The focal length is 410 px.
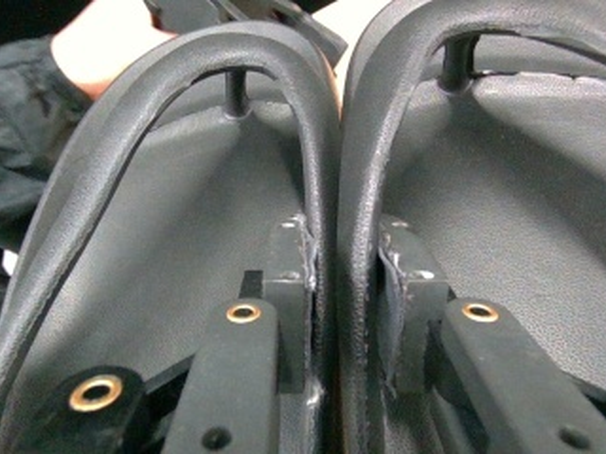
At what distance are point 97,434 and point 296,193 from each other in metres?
0.122

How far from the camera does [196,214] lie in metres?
0.174

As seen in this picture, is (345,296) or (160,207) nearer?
(345,296)

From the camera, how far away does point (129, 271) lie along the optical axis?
0.568 feet

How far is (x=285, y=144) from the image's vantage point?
0.174 m

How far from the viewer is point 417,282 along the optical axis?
0.242ft

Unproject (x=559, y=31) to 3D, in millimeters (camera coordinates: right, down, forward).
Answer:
(63, -48, 99)

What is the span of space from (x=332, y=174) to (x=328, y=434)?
6.5 centimetres

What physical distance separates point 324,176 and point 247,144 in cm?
7.6

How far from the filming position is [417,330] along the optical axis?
0.077 metres

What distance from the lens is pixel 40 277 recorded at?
11.6 cm

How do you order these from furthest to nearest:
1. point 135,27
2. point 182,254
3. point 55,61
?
point 55,61 > point 135,27 > point 182,254

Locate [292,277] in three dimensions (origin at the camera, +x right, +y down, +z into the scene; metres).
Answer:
(-0.002, 0.009, 0.078)

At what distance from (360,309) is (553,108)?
0.473ft

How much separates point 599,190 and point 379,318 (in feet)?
0.409

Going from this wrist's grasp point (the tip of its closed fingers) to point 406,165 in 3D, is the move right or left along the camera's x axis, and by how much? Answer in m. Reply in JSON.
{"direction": "right", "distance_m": 0.032}

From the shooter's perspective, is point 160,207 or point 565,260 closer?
point 565,260

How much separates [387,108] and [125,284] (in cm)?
13.1

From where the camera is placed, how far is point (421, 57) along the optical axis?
0.320ft

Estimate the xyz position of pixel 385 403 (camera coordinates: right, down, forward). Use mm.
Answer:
(17, 37, 87)

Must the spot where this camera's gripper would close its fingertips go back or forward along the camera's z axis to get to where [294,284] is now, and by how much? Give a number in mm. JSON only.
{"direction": "back", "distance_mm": 36}

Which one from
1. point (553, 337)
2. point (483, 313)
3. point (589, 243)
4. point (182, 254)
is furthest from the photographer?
point (182, 254)

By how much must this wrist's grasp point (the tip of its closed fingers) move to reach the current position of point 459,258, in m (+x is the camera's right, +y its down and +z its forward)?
(0.043, 0.004, 0.025)

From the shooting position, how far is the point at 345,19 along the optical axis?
1.369ft

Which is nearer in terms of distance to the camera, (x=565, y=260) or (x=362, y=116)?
(x=362, y=116)

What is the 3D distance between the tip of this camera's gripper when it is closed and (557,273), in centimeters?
7.8

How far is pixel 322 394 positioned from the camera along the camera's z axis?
0.084 metres
